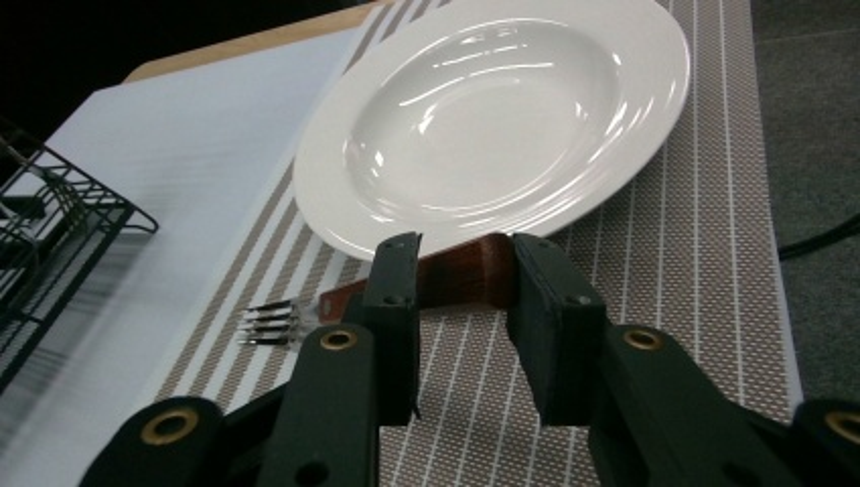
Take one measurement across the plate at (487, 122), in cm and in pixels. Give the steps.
Actual size ≈ 20.8 cm
Edges: (296, 155), (689, 82)
Apparent size = √((689 − 296)² + (155 − 82)²) = 400 px
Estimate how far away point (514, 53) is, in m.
0.274
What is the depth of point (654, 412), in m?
0.056
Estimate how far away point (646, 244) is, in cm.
19.1
